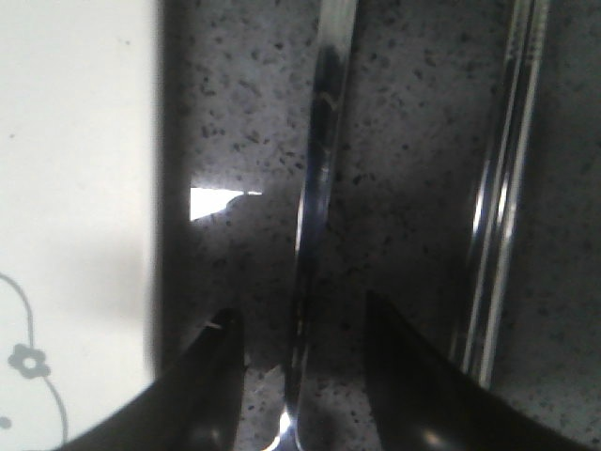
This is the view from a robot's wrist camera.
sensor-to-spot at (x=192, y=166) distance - 0.120 metres
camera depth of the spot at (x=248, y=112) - 0.116 metres
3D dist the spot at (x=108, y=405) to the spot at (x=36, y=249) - 0.050 metres
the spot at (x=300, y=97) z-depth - 0.115 metres
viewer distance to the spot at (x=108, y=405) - 0.136 metres
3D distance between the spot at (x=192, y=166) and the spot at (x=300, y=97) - 0.033 metres
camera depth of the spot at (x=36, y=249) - 0.126 metres
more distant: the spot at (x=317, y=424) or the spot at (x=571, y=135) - the spot at (x=317, y=424)
